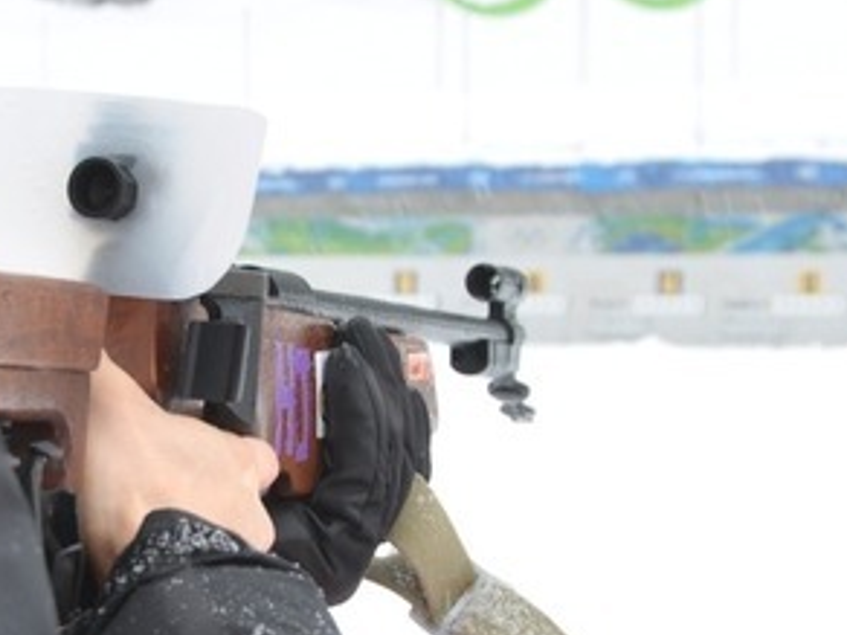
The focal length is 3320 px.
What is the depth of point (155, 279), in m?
1.849
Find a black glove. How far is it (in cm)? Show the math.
Location: (355, 462)
Edges: (329, 598), (384, 331)
Size in pixels = sqrt((384 - 329)^2 + (598 - 331)^2) = 273 px
Actual size: about 16.6 cm
Depth = focal length * actual size / size in pixels = 3320 * 16.6 / 273 = 201.9 cm
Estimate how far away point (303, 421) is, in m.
2.039
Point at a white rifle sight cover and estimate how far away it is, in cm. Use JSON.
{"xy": [94, 169], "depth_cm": 184.7}
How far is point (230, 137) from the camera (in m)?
1.843
